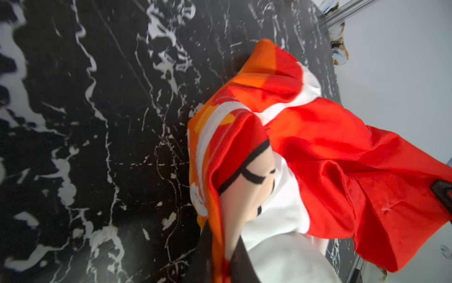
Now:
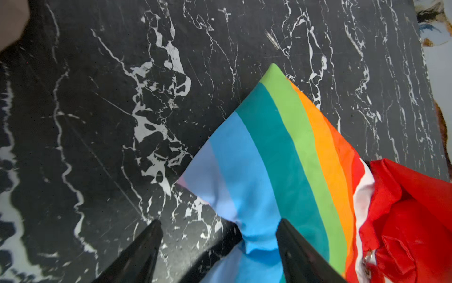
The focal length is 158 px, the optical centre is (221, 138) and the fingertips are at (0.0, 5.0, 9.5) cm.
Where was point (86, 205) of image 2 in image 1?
[98, 73]
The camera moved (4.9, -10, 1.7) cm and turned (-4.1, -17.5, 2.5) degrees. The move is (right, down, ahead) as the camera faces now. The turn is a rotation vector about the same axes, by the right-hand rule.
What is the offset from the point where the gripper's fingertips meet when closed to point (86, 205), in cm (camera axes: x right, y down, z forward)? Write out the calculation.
Match in image 1: (98, 73)
Lens distortion: small
With the camera's turn undone = (98, 73) rotated by (4.1, 17.5, -2.5) degrees = (158, 75)
Parallax in y = 75 - 205 = -130 px
Pixels from centre = 75 - 138 = -63 px
Depth = (focal length × move down - pixels from centre × move ahead) / parallax = (158 × (-10) - (-63) × 1.7) / (-130) = (-1580 - (-107.1)) / (-130) = -1472.9 / (-130) = 11.3 cm
Right of the camera ≈ -9.7 cm
Down from the camera ≈ 4.5 cm
From the fingertips = (right, down, depth) - fingertips = (-9.7, 4.5, 11.3) - (0.0, 5.0, 9.5) = (-9.7, -0.5, 1.8) cm
Between the fingers? no
